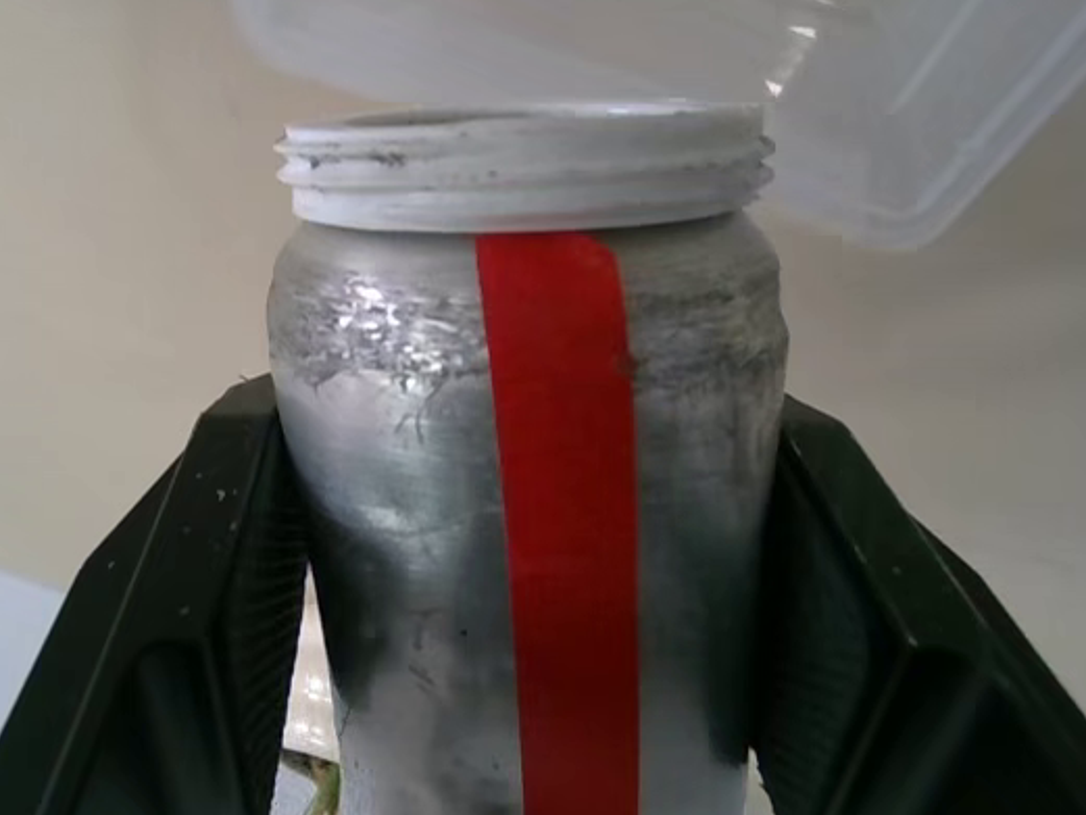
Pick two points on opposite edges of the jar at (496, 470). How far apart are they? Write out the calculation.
Physical span: about 4.1 cm
Endpoints: (297, 470), (770, 470)
Apparent span = 770 - 297 = 473 px
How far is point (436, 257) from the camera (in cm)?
6.3
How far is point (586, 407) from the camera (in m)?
0.060
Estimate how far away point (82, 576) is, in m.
0.066
